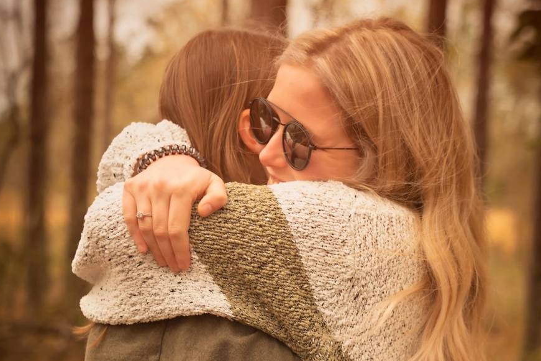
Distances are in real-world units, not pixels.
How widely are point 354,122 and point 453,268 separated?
1.78 ft

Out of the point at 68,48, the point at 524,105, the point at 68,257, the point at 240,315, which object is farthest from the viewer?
the point at 524,105

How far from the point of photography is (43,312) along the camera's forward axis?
5.58 m

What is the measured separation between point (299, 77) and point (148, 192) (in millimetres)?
586

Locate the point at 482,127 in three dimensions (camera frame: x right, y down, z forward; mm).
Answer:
(1831, -460, 4795)

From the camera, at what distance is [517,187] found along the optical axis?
15467mm

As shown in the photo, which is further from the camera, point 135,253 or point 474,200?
point 474,200

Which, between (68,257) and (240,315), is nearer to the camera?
(240,315)

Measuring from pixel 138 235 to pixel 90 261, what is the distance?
16 centimetres

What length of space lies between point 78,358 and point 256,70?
458 cm

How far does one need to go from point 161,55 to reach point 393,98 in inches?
272

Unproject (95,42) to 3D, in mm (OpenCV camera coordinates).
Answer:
(-1944, -1531, 6254)

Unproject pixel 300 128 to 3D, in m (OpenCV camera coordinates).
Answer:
(0.09, -0.16, 1.68)

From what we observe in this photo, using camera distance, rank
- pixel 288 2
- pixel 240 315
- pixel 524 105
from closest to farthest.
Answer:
1. pixel 240 315
2. pixel 288 2
3. pixel 524 105

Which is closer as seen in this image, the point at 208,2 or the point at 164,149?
the point at 164,149

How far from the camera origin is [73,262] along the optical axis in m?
1.48

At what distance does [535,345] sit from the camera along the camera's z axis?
6945 millimetres

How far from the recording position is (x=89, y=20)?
19.3 feet

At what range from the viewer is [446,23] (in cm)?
400

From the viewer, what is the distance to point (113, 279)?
1469mm

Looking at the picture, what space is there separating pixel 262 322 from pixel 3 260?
4.57m

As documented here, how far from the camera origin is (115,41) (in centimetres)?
821

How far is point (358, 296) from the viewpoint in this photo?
146 cm
